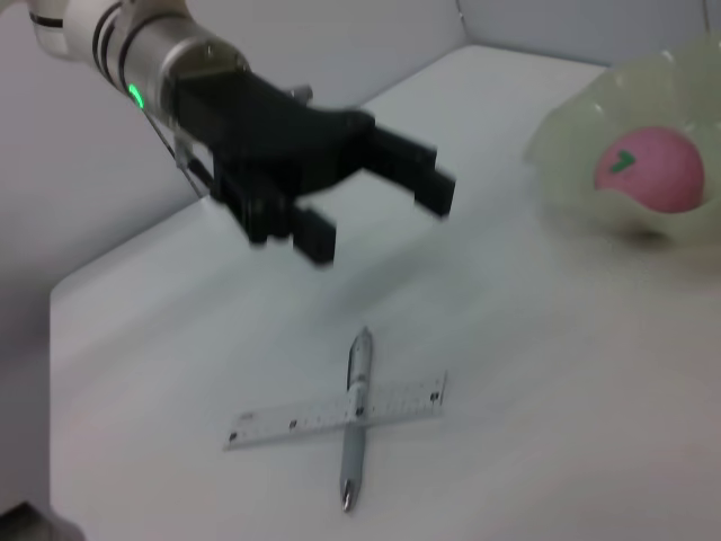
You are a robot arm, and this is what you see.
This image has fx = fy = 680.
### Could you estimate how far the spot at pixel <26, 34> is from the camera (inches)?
27.8

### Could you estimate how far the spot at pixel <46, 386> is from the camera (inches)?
33.1

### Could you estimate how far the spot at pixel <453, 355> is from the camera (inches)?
16.9

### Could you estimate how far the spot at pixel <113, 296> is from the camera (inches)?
27.8

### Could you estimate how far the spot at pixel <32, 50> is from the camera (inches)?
28.1

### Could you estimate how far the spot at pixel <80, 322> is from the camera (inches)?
27.1

